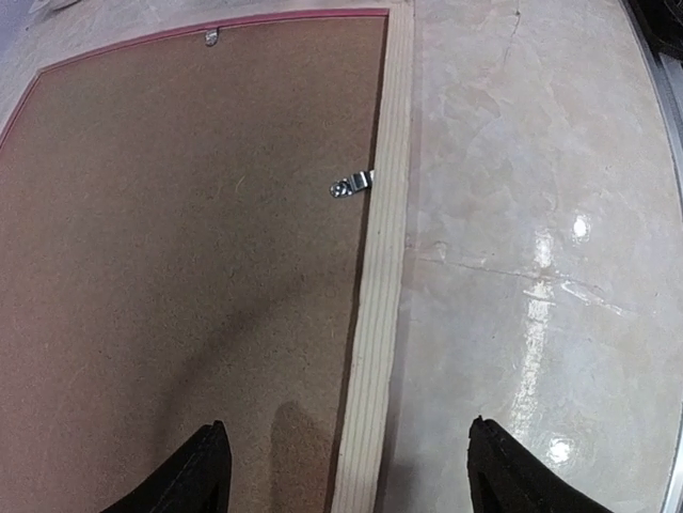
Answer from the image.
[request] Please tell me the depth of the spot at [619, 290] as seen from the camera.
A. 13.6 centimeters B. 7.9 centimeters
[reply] A
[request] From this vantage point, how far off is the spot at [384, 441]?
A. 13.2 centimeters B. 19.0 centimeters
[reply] A
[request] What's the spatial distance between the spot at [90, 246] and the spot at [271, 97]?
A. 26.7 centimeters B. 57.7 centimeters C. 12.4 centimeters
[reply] C
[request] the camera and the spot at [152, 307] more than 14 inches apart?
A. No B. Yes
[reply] A
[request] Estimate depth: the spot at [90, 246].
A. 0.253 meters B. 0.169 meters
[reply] B
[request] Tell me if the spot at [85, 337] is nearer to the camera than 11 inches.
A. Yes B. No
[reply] A
